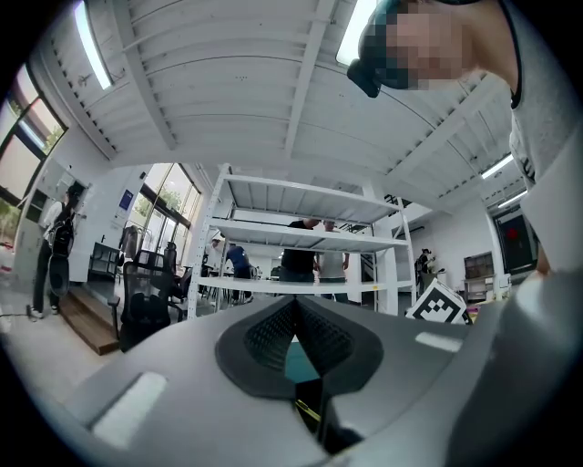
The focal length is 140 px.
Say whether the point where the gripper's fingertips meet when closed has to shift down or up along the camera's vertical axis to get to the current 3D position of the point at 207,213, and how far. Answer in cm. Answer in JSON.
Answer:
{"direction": "up", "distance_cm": 17.5}

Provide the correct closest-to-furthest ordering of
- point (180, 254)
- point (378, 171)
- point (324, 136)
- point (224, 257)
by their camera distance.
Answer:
1. point (224, 257)
2. point (324, 136)
3. point (378, 171)
4. point (180, 254)

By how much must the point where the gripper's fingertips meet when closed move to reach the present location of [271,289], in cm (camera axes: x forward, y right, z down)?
(74.9, -14.3, 33.7)

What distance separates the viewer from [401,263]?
4.276 meters

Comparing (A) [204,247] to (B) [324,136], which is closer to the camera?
(A) [204,247]

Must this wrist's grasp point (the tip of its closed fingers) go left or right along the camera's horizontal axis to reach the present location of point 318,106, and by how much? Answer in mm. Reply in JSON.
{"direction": "right", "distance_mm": 286}

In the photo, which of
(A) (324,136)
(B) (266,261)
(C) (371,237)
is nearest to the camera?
(C) (371,237)

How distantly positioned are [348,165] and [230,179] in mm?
1846

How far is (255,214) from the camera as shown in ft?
17.314

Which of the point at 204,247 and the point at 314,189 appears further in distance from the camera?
the point at 314,189

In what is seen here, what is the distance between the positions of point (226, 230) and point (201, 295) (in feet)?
9.792

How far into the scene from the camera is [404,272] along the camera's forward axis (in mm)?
4077

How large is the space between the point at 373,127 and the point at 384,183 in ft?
3.613

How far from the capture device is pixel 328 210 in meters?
1.540

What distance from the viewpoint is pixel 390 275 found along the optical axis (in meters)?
1.518

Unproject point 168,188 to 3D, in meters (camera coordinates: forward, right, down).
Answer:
(3.539, -4.142, -1.406)

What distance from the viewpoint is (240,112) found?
128.9 centimetres

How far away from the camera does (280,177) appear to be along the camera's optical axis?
14.273 ft

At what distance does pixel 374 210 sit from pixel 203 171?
19.155 ft

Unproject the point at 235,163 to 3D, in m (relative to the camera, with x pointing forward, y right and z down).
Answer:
(1.734, -0.798, -0.937)

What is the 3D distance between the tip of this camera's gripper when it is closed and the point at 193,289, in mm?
962

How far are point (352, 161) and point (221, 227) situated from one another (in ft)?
6.914

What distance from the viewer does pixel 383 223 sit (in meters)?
1.797

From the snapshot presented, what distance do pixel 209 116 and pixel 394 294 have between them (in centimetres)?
325.0

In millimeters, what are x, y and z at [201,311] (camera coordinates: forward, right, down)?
(2137, -1747, 1564)

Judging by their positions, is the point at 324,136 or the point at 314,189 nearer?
the point at 314,189

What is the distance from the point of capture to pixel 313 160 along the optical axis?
191.6 cm
